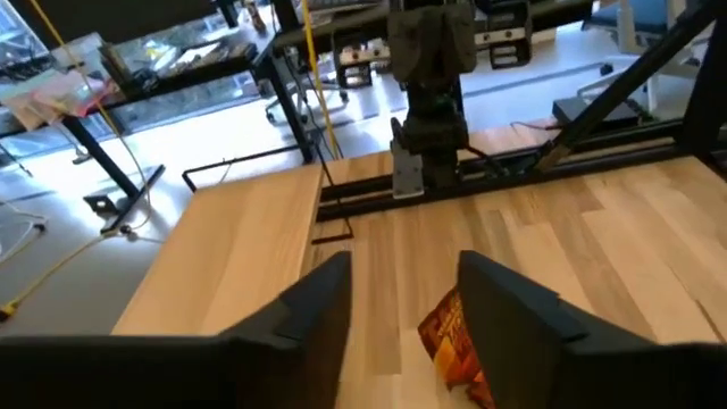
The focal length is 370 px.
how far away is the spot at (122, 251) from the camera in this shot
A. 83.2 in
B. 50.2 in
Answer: A. 83.2 in
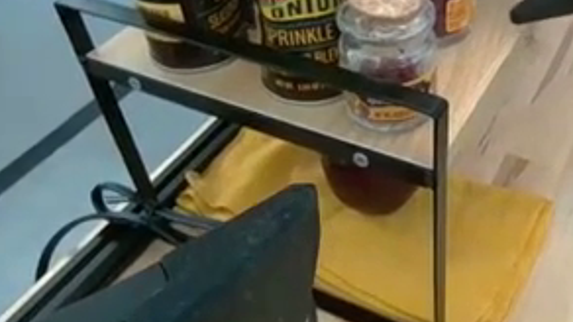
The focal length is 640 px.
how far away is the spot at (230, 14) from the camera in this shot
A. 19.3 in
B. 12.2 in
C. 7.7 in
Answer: B. 12.2 in
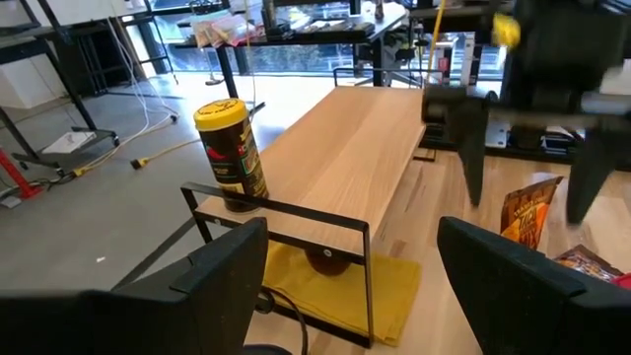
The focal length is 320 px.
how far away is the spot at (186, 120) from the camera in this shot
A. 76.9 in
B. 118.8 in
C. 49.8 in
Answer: B. 118.8 in
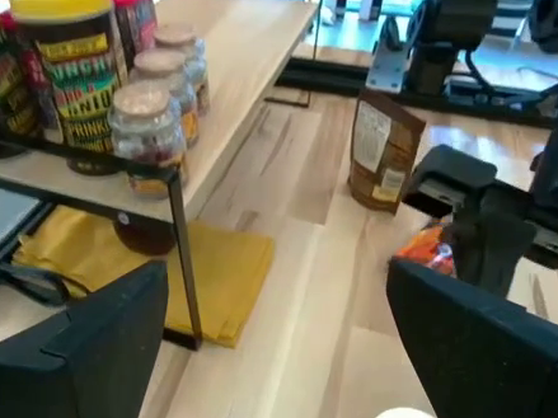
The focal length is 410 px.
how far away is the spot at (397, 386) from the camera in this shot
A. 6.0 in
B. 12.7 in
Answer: B. 12.7 in
